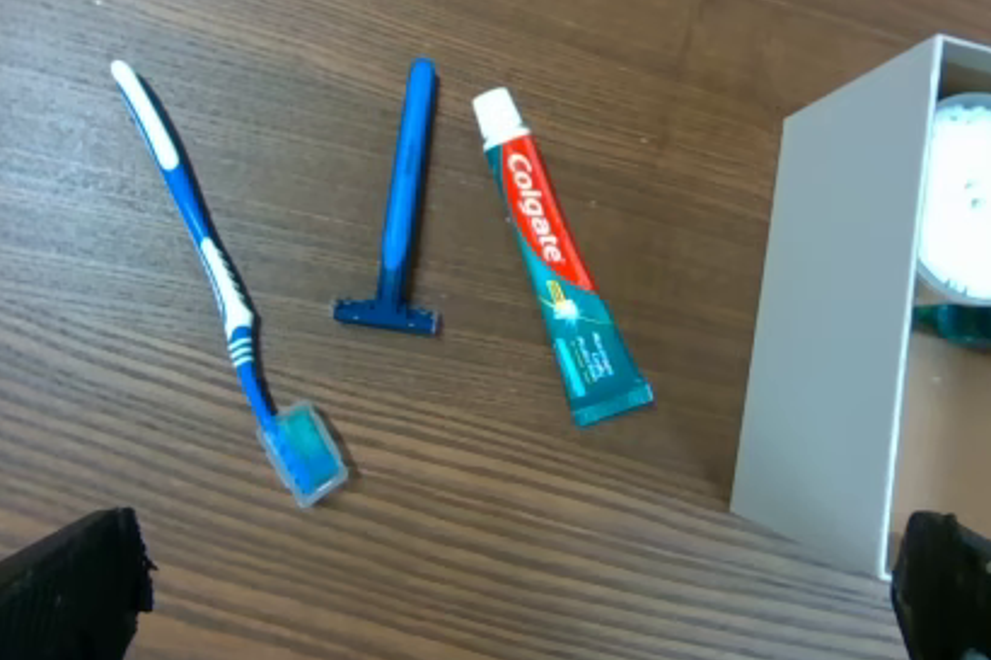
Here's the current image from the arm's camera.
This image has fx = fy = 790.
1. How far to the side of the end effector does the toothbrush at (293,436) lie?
8.8 cm left
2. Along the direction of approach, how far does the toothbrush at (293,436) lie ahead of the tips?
17.3 cm
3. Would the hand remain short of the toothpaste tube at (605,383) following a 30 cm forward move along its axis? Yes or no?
no
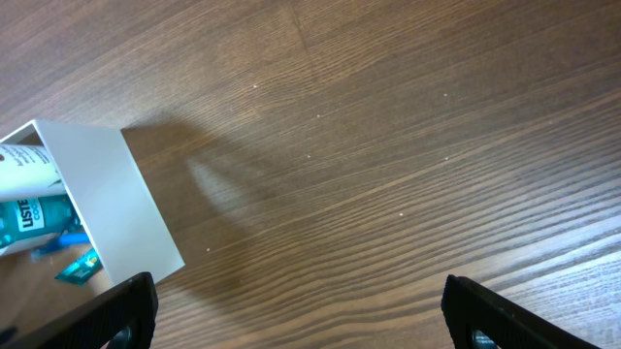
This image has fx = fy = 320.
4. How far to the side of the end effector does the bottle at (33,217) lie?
27.1 cm left
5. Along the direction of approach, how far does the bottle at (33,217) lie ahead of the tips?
18.7 cm
